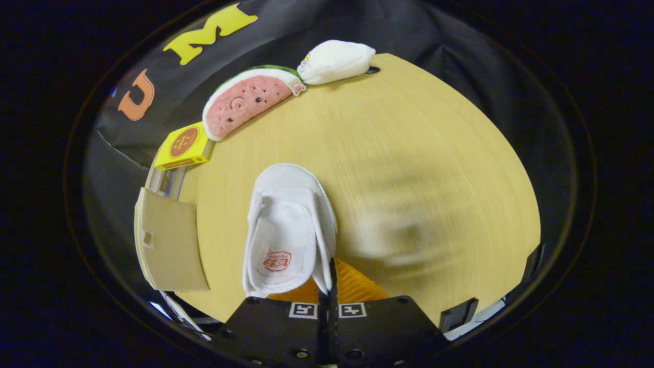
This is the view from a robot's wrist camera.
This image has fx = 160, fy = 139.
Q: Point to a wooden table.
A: (419, 153)
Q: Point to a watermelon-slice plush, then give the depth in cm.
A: (248, 102), 30 cm
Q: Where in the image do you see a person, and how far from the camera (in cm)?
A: no person in view
